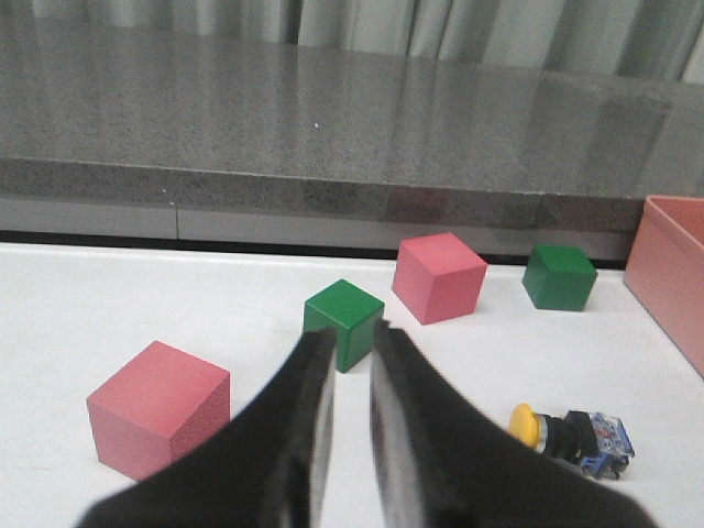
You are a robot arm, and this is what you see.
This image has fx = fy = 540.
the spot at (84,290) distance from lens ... 50.2 cm
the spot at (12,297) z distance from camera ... 48.4 cm
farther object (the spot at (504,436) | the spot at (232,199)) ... the spot at (232,199)
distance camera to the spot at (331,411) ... 10.9 cm
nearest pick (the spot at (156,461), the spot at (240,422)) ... the spot at (240,422)
